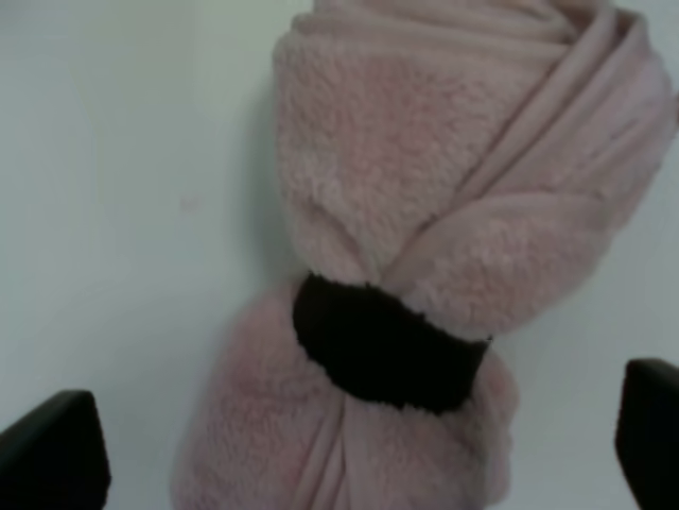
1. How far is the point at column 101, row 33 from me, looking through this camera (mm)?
about 216 millimetres
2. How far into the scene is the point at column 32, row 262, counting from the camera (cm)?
about 25.1 centimetres
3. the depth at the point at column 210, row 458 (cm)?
about 19.4 centimetres
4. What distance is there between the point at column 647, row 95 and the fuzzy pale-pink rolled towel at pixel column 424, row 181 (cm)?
about 4.9 centimetres
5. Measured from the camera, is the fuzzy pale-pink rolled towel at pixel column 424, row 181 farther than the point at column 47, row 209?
no
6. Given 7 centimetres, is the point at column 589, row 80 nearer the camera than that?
no
